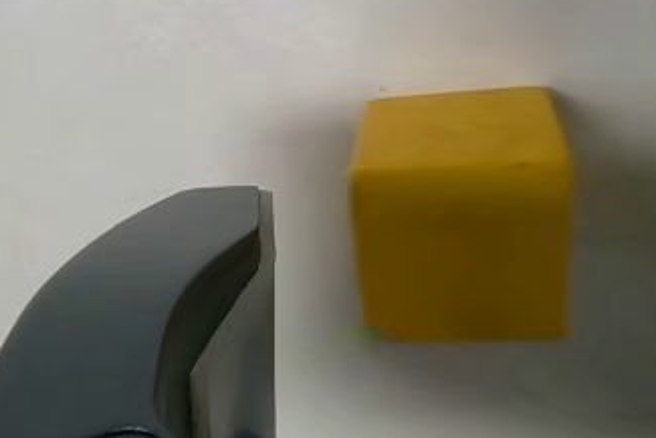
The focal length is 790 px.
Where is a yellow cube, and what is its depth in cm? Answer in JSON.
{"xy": [459, 174], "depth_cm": 13.9}
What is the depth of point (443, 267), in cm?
14.7
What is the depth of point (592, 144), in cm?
17.2
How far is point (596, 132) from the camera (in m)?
0.17
